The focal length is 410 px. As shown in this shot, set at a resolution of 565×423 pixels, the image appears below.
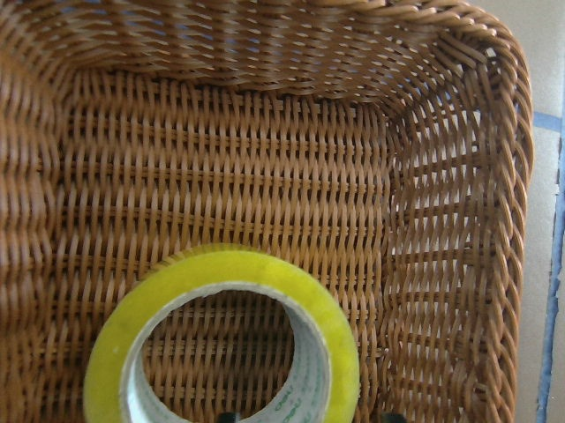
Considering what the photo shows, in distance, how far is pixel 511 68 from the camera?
182 millimetres

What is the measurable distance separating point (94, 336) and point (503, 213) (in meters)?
0.195

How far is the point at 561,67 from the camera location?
28.0 centimetres

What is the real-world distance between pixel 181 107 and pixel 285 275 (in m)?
0.102

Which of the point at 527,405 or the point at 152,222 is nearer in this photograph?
the point at 152,222

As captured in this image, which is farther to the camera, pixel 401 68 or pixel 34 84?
pixel 401 68

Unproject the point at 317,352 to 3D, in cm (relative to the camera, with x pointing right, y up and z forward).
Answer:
(1.5, -6.2, 18.3)

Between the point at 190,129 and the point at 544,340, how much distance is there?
10.11 inches

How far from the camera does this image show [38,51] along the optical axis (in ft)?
0.568

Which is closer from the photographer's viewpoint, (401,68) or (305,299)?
(305,299)

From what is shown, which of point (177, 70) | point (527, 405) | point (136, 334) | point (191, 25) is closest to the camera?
point (136, 334)

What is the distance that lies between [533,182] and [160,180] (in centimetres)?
23.5

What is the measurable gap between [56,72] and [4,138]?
4.2 centimetres

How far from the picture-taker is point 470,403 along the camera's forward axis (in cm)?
18.5

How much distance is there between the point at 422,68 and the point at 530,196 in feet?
0.420

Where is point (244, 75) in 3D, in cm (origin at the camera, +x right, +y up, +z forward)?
(-1.9, 6.9, 20.5)

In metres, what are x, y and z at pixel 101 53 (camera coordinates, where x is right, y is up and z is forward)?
(-0.083, 0.074, 0.188)

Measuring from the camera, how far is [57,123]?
0.190 metres

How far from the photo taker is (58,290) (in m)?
0.189

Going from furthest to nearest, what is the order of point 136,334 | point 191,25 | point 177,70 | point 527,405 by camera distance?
point 527,405, point 177,70, point 191,25, point 136,334

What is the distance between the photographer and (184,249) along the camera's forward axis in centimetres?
20.3

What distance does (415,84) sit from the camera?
21.2 cm

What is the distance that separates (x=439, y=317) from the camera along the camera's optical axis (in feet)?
0.655
